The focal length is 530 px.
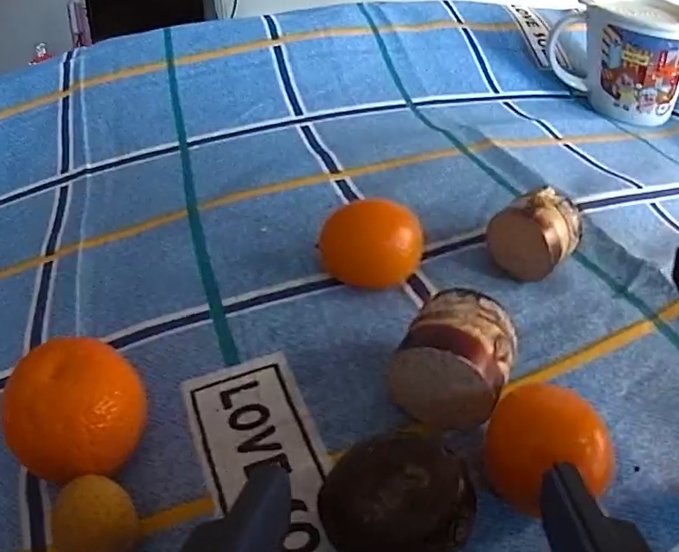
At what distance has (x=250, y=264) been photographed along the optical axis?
0.732 feet

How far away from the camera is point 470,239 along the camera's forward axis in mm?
231

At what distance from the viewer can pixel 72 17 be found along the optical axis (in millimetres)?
1921

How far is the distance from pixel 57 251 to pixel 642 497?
0.894 ft

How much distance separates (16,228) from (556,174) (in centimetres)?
30.9

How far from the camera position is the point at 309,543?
12.7cm

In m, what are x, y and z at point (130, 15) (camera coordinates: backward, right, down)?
(-1.611, -0.765, -0.937)

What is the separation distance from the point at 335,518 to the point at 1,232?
0.262 metres

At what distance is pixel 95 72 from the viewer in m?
0.331

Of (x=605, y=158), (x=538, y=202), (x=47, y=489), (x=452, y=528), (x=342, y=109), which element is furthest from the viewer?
(x=342, y=109)

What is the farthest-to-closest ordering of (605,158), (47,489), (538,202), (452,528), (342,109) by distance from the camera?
(342,109), (605,158), (538,202), (47,489), (452,528)

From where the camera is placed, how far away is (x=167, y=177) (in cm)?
29.0

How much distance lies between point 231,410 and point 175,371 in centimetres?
2.9

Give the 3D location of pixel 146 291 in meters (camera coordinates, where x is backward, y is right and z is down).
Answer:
(-0.212, -0.081, 0.005)

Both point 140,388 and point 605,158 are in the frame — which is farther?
point 605,158

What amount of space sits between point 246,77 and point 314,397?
0.260 m

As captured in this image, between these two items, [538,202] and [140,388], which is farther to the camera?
[538,202]

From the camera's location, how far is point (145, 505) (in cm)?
13.7

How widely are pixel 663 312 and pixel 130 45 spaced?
379mm

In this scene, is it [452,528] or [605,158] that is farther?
[605,158]

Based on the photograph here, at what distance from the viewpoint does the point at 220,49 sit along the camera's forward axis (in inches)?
13.89

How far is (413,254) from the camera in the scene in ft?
0.653

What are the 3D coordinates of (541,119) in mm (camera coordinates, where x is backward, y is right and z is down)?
(-347, 141, -116)
